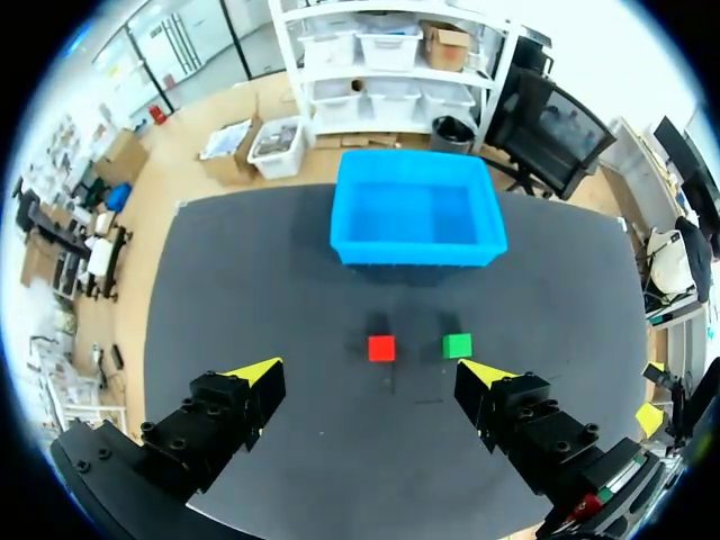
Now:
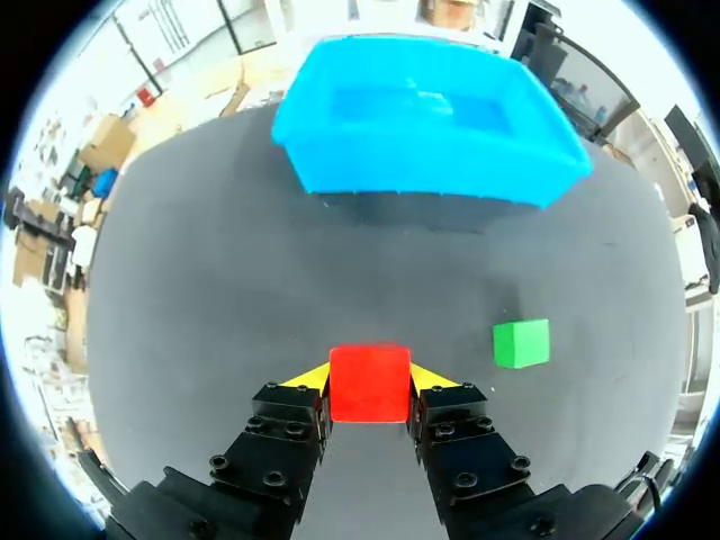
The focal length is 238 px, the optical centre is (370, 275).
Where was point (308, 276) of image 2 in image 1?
[346, 310]
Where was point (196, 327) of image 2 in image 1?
[275, 338]
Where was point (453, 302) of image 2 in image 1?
[420, 324]
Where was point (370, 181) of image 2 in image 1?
[378, 260]
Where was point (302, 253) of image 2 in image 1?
[342, 298]
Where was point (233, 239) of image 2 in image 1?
[299, 287]
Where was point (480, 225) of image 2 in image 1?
[438, 282]
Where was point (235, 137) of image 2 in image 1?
[287, 213]
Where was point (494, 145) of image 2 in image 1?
[440, 248]
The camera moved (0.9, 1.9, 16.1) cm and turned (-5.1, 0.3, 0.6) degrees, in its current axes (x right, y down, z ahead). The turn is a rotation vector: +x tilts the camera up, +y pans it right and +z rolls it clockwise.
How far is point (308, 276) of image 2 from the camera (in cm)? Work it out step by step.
Same point in image 1: (346, 310)
Lens distortion: small
Corrected for the turn = (346, 310) rotated by (5.1, -0.3, -0.6) degrees = (345, 289)
Parallax in x = 345 - 308 = 37 px
Pixels from centre = 345 - 370 = -25 px
Depth = (focal length * move right - pixels from centre * move ahead) / parallax = (238 * 0.9 - (-25) * 16.1) / 37 = (214.2 - (-402.5)) / 37 = 616.7 / 37 = 16.7 cm
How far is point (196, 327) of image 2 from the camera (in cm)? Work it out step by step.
Same point in image 1: (275, 338)
Lens distortion: too large to triangulate
Depth ≈ 15.3 cm
